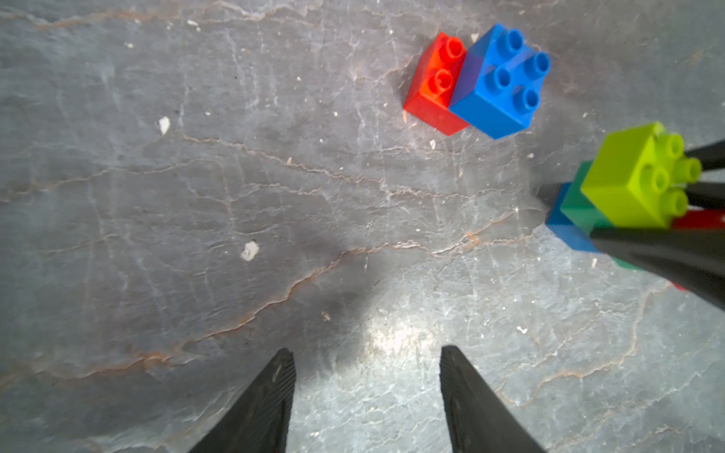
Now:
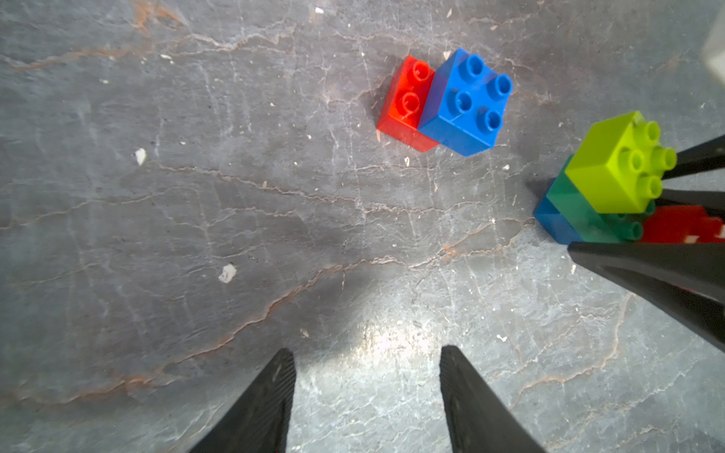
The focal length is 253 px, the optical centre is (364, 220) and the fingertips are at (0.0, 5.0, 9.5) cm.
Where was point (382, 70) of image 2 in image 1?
[410, 49]
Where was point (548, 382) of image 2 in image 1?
[567, 377]
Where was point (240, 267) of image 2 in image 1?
[263, 245]
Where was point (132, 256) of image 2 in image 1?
[153, 229]
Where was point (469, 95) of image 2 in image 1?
[508, 71]
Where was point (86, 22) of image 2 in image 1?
out of view
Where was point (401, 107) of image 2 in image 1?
[434, 85]
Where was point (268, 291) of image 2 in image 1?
[290, 271]
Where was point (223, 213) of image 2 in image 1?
[246, 189]
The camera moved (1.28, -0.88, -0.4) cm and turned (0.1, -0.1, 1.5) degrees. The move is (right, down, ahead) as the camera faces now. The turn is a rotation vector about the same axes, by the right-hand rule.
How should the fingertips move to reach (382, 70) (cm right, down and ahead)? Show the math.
In image 1: (410, 49)
Lens distortion: small
Corrected for the turn = (410, 49) rotated by (-0.1, 0.1, -1.5) degrees = (406, 48)
Disparity in x = 406 - 382 = 24 px
Pixels from centre = 406 - 364 = 42 px
Depth = (focal length * move right - pixels from centre * move ahead) / disparity = (253 * 1.28 - 42 * (-0.4)) / 24 = (323.84 - (-16.8)) / 24 = 340.64 / 24 = 14.2 cm
Right of the camera ~ 1.0 cm
Down from the camera ~ -7.9 cm
From the fingertips = (right, down, depth) - fingertips = (1.0, -7.9, 14.2) - (0.0, 5.0, 9.5) = (1.0, -12.9, 4.7) cm
Is that point where the fingertips would close? no
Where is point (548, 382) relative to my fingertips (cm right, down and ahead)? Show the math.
In image 1: (567, 377)
Lens distortion: small
Corrected for the turn = (567, 377) rotated by (-0.1, 0.1, -1.5) degrees = (572, 372)
Disparity in x = 572 - 548 = 24 px
Pixels from centre = 572 - 364 = 208 px
Depth = (focal length * move right - pixels from centre * move ahead) / disparity = (253 * 1.28 - 208 * (-0.4)) / 24 = (323.84 - (-83.2)) / 24 = 407.04 / 24 = 17.0 cm
Right of the camera ~ 12.4 cm
Down from the camera ~ 10.3 cm
From the fingertips = (right, down, depth) - fingertips = (12.4, 10.3, 17.0) - (0.0, 5.0, 9.5) = (12.4, 5.3, 7.5) cm
Is that point where the fingertips would close? no
